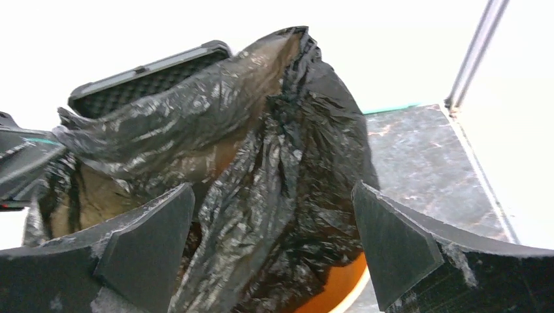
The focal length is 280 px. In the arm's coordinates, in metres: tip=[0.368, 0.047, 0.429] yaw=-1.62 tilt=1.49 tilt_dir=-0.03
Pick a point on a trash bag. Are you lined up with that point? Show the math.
Trash bag: pixel (253, 132)
Where the gripper would land if lowered vertically: (316, 275)
Offset right in the picture ≈ -0.023 m
Offset up in the picture ≈ 0.068 m
Picture right, in the arm's axes = (cos(yaw), sin(yaw)) = (cos(-1.62), sin(-1.62)) = (-0.049, -0.999)
Picture up, in the arm's axes = (-sin(yaw), cos(yaw)) = (0.999, -0.049)
Move = offset right × picture right + offset up × picture up = -0.023 × (-0.049, -0.999) + 0.068 × (0.999, -0.049) = (0.069, 0.020) m
Target = tip + move = (0.368, 0.047) + (0.069, 0.020) = (0.437, 0.067) m
Distance to move = √(0.069² + 0.020²) = 0.072 m
Lined up (within 0.02 m)? 0.072 ≥ 0.02, so no
